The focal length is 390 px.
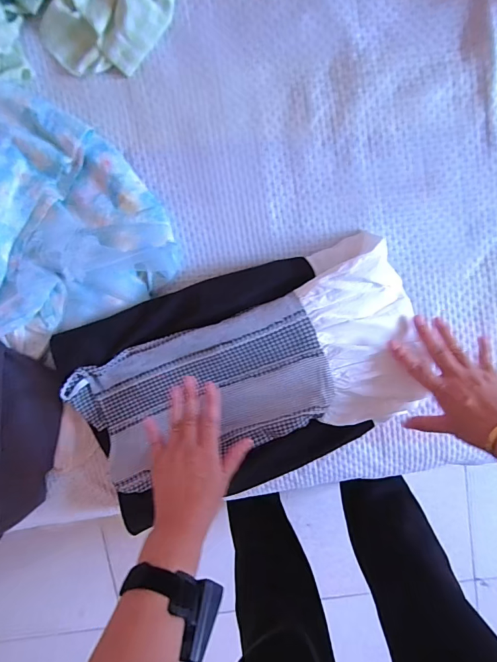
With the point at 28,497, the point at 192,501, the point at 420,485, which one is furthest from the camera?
the point at 420,485

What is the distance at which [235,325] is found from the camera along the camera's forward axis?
49.2 centimetres

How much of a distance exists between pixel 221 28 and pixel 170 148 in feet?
0.52

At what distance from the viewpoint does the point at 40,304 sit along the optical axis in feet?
1.67

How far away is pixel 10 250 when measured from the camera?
1.618 feet

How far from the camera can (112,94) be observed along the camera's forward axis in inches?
19.82

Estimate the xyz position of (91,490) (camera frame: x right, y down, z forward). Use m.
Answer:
(-0.236, 0.240, 0.590)

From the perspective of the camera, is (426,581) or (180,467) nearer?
(180,467)

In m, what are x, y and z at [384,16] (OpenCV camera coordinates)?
(0.169, -0.391, 0.488)

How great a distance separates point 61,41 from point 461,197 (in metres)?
0.54

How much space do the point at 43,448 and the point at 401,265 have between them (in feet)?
1.81

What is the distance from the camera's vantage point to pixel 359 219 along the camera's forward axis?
0.52 metres

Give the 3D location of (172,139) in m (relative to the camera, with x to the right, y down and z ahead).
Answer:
(-0.098, -0.248, 0.508)

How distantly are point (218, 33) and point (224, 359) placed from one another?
16.06 inches

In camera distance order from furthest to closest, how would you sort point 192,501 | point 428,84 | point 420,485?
point 420,485, point 428,84, point 192,501

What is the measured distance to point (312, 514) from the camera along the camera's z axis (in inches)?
43.28

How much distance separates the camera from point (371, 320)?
49.0 cm

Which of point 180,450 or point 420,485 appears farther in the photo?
point 420,485

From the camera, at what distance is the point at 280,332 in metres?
0.49

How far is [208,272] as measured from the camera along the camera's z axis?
53.2 cm

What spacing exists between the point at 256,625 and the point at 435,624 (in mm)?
261

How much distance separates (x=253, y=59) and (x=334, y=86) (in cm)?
10.8
